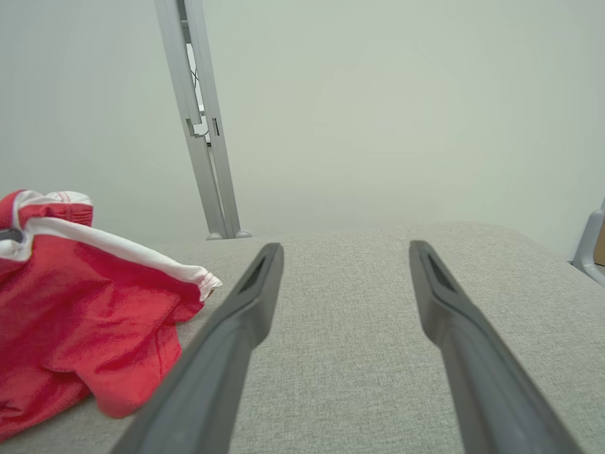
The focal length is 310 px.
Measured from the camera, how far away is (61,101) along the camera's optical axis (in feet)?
2.143

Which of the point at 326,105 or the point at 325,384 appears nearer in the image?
the point at 325,384

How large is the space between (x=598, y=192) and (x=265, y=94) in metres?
0.875

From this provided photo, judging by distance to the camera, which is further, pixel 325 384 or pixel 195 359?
pixel 325 384

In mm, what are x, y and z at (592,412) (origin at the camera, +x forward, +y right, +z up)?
(190, 200, -129)

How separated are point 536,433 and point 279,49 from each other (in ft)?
2.245

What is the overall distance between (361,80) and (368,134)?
111mm

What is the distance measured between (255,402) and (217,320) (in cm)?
17.8

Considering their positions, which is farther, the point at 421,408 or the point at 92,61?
the point at 92,61

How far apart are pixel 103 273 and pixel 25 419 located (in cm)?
10.3

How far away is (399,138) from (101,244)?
23.95 inches

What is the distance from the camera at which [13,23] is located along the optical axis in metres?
0.594

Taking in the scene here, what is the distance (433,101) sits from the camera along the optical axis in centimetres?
64.8

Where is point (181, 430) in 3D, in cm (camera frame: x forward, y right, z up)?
(5.5, -2.1, -3.5)

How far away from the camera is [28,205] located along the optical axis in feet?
0.723

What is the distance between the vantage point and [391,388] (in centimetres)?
22.5

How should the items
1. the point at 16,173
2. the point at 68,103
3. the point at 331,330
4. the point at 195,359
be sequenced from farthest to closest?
the point at 16,173 > the point at 68,103 > the point at 331,330 > the point at 195,359

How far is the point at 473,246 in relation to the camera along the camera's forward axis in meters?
0.398

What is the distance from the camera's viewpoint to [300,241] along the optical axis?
1.440ft

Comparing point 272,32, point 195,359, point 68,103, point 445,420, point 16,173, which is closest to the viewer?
point 195,359

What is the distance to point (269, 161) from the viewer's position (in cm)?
70.6

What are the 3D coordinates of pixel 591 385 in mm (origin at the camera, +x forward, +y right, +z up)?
(207, 215, -119)

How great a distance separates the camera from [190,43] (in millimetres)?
615
